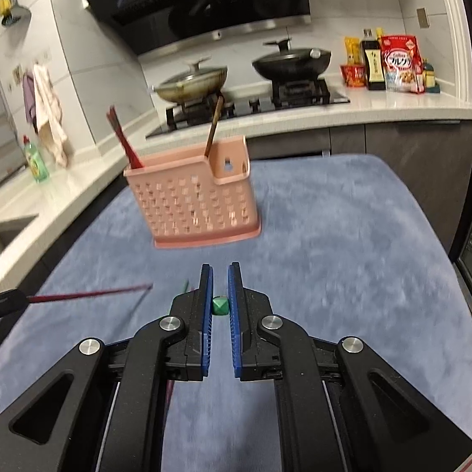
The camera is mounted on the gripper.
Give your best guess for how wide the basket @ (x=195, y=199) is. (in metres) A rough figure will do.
0.18 metres.

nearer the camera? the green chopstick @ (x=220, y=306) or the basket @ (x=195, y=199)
The green chopstick.

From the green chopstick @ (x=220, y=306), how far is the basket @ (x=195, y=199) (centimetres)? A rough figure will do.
28 centimetres.

